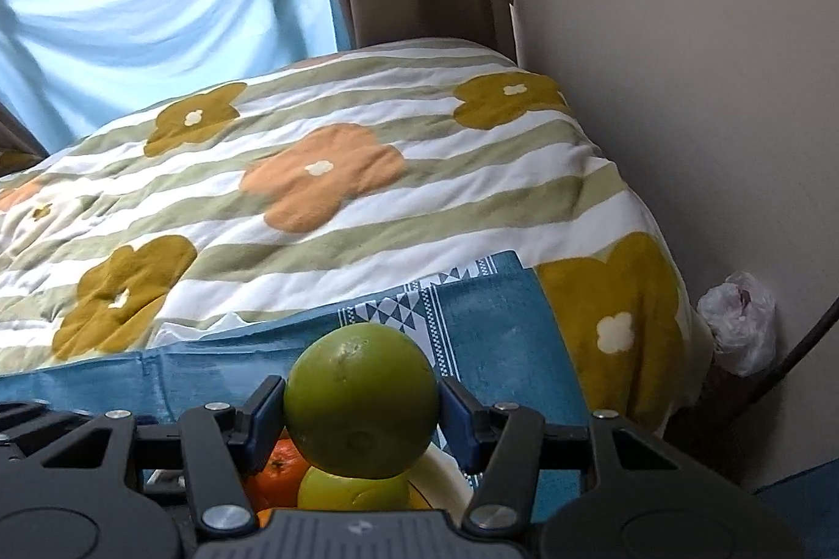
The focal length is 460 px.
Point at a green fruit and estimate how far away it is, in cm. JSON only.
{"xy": [360, 393], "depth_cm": 11.9}
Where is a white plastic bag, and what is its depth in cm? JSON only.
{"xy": [736, 308], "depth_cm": 51.8}
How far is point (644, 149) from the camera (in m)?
0.76
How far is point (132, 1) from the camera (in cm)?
112.9
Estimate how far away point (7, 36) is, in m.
1.06
